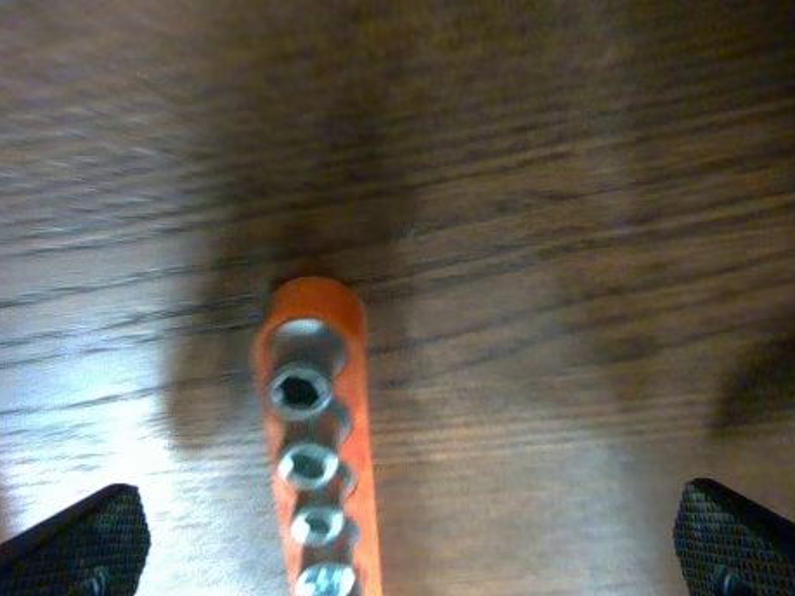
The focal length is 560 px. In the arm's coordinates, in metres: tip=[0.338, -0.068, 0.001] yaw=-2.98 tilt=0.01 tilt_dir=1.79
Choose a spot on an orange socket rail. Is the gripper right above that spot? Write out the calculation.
Orange socket rail: pixel (316, 304)
Where the gripper would land: (410, 462)
Offset right in the picture ≈ -0.013 m
Offset up in the picture ≈ 0.038 m
Picture right, in the arm's axes = (cos(yaw), sin(yaw)) = (cos(-2.98), sin(-2.98)) = (-0.987, -0.161)
Picture up, in the arm's axes = (-sin(yaw), cos(yaw)) = (0.161, -0.987)
Move = offset right × picture right + offset up × picture up = -0.013 × (-0.987, -0.161) + 0.038 × (0.161, -0.987) = (0.019, -0.035) m
Goal = tip + move = (0.338, -0.068) + (0.019, -0.035) = (0.357, -0.103) m
Distance to move = √(0.019² + (-0.035)²) = 0.040 m
Lined up (within 0.02 m)? 0.040 ≥ 0.02, so no
